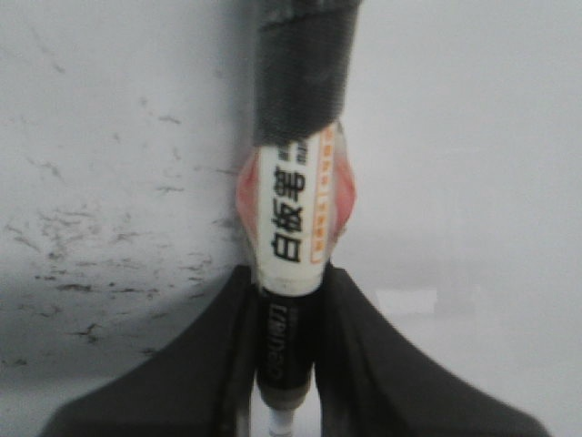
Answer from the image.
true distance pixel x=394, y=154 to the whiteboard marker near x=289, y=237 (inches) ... 1.6
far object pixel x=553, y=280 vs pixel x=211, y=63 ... pixel x=553, y=280
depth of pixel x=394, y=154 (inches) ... 4.6
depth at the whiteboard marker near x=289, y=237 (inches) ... 3.8
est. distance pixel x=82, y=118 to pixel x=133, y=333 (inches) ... 2.5
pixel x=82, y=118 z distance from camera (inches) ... 4.1
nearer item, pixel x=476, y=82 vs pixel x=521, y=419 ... pixel x=521, y=419
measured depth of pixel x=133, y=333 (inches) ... 5.2
